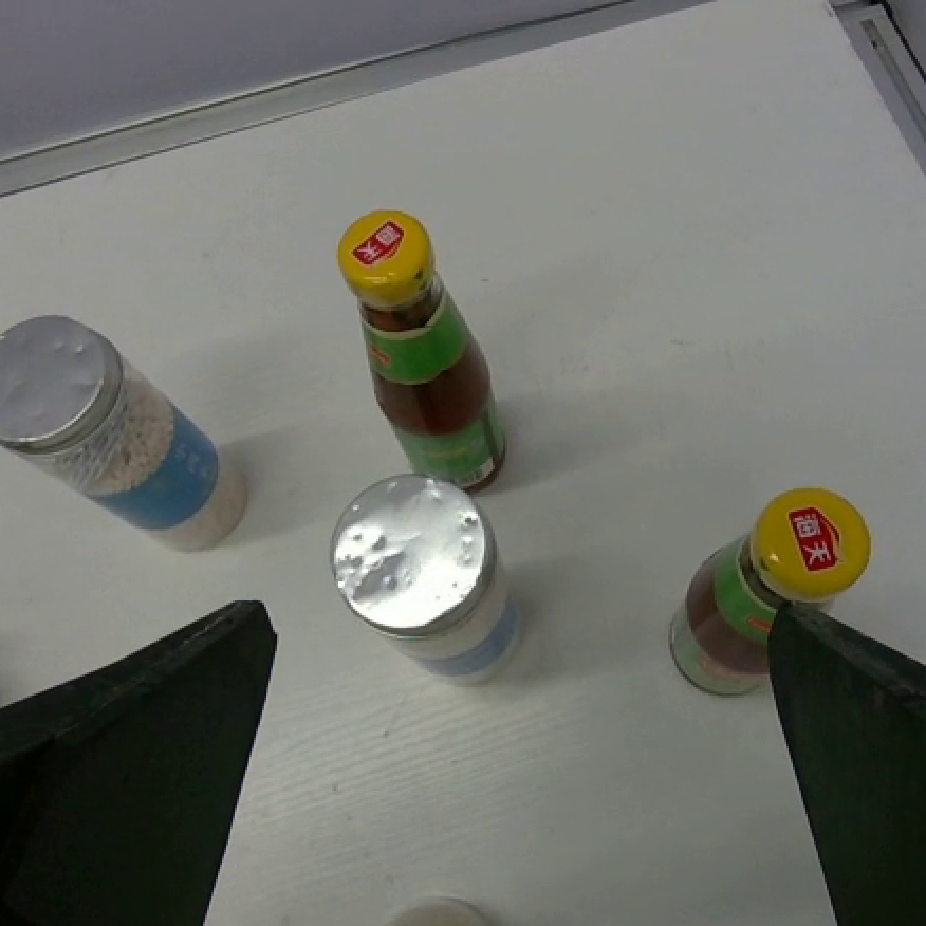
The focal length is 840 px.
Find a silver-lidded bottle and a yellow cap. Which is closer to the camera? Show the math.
Silver-lidded bottle: at (53, 392), depth ≈ 32.3 cm
Yellow cap: at (810, 540), depth ≈ 24.0 cm
Depths: 24.0 < 32.3
Closer to the camera: yellow cap
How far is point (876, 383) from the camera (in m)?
0.45
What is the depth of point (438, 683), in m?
0.42
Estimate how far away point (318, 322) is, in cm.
49.6
